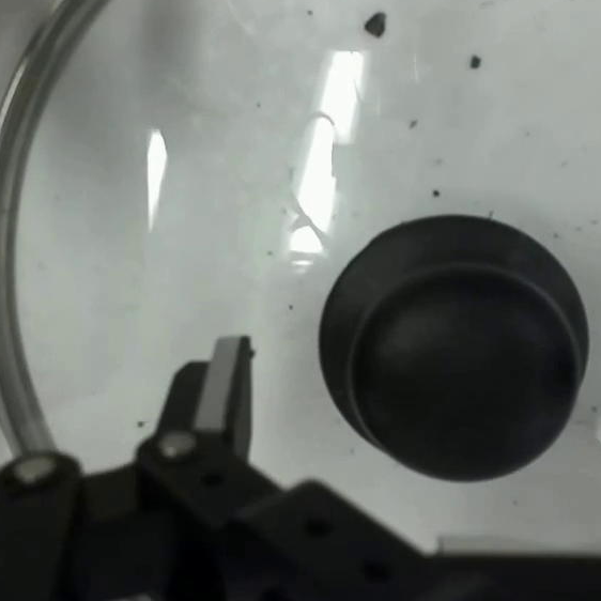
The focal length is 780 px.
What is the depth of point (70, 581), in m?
0.10
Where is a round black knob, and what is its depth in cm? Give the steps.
Position in the image: (453, 333)
Endpoints: (344, 269), (568, 418)
Apparent size = √((568 - 344)² + (418 - 269)²) = 269 px
Real size ≈ 6.6 cm
Depth = focal length × real size / apparent size = 780 × 6.6 / 269 = 19.1 cm
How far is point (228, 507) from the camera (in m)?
0.10
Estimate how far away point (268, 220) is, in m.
0.21
